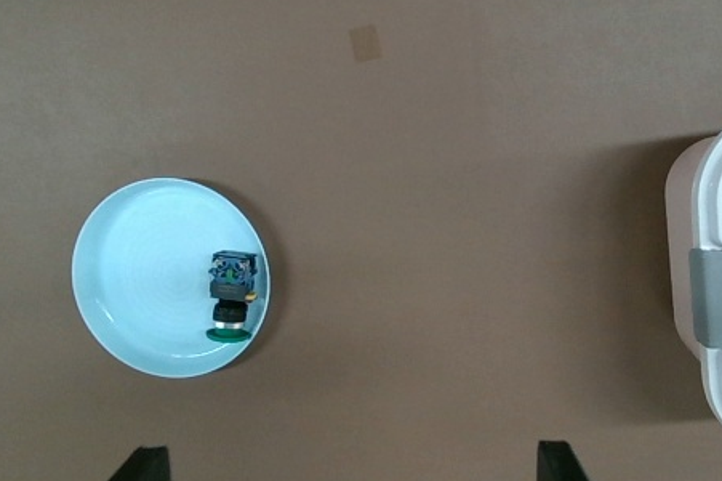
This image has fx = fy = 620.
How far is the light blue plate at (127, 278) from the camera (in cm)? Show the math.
Physical span ≈ 18.4 cm
Edge pixels: (171, 178), (171, 377)
Apparent span = 377 - 178 = 199 px
Distance = focal length * physical span / apparent span = 620 * 18.4 / 199 = 57.3 cm
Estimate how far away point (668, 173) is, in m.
0.524
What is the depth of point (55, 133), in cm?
56.9
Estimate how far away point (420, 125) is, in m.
0.544
